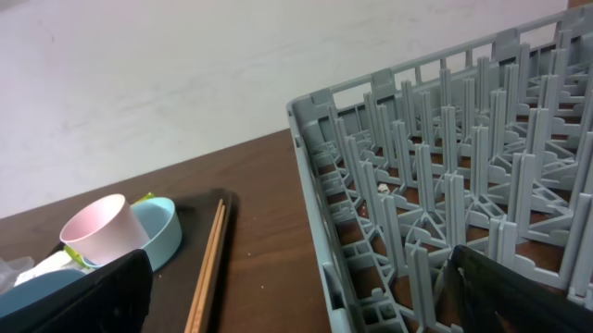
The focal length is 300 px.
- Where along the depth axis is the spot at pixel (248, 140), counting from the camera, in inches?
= 24.7
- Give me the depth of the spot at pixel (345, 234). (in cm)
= 32.4
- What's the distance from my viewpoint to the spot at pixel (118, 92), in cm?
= 56.6
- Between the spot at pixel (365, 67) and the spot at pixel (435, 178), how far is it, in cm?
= 30.0
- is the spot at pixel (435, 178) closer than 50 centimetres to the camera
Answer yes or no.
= yes
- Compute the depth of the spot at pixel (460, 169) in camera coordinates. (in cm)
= 34.0
